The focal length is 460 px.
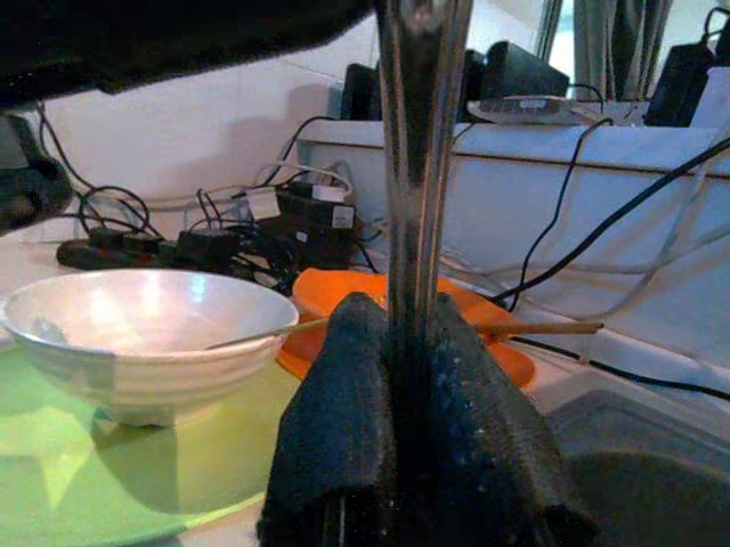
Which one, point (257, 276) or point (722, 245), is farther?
point (257, 276)

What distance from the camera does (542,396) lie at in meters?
0.37

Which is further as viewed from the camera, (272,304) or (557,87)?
(557,87)

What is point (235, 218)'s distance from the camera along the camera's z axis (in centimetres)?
81.3

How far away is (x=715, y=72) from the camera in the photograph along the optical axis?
42.1cm

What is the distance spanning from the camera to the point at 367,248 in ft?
2.30

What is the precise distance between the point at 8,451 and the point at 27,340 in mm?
66

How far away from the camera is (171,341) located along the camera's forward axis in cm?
30.1

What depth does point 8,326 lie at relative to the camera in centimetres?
21.4

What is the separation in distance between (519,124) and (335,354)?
0.49 meters

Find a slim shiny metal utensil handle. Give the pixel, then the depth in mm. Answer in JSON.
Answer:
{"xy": [421, 171], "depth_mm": 64}

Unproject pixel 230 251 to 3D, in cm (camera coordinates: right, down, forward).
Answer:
(-15.7, -1.9, 54.3)

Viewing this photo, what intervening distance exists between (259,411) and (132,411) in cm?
7.8

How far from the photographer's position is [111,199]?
677 millimetres

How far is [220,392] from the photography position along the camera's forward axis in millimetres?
232

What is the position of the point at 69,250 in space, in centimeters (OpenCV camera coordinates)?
(-35.6, -2.0, 55.1)

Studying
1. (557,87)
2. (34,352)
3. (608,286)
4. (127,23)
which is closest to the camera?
(127,23)

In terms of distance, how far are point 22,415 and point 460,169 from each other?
1.617 ft
